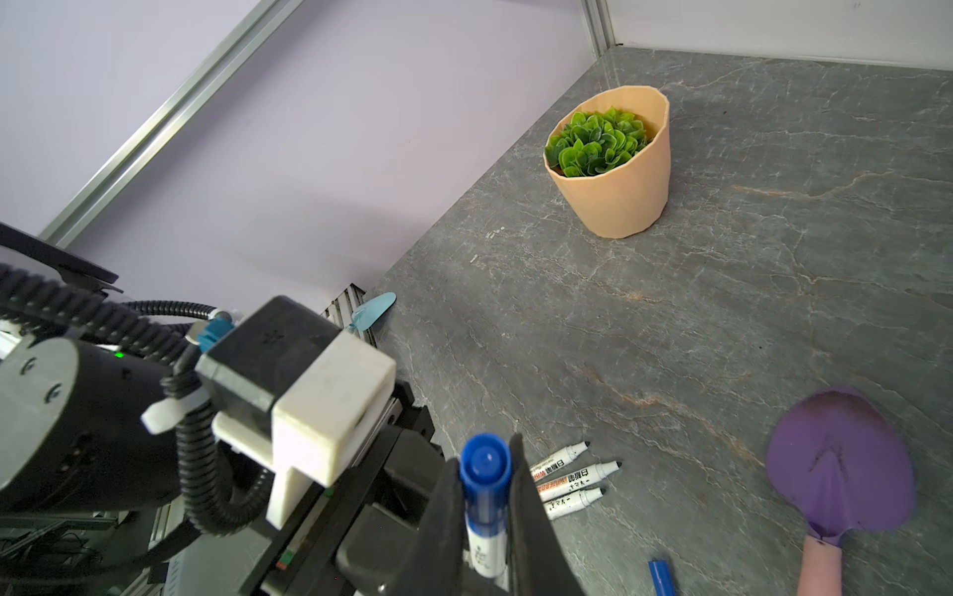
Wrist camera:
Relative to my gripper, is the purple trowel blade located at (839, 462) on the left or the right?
right
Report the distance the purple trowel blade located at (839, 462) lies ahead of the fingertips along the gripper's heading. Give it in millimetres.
88 mm
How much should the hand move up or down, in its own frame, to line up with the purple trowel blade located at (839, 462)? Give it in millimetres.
down 115 mm
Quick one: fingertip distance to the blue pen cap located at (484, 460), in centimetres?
1.6 cm
